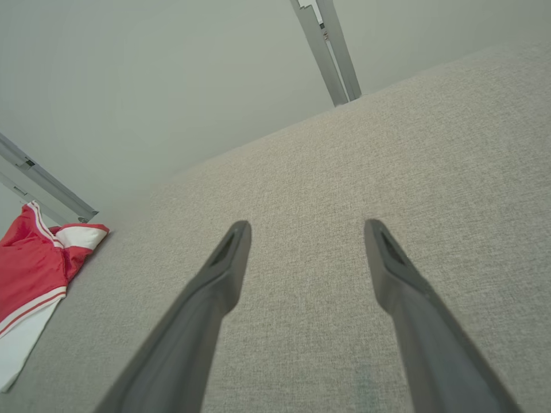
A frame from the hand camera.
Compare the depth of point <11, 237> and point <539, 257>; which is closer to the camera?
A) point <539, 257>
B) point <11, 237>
A

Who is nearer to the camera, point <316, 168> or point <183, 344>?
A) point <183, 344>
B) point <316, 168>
A

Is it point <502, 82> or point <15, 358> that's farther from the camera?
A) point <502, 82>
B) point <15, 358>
B

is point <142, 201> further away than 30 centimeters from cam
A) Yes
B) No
A

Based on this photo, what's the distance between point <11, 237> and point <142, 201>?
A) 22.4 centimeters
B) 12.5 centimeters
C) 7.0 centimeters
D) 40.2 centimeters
A

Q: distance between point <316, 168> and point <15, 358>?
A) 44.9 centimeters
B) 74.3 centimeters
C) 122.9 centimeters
A

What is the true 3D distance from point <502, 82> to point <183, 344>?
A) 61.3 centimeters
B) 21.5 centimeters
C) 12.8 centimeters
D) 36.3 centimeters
D

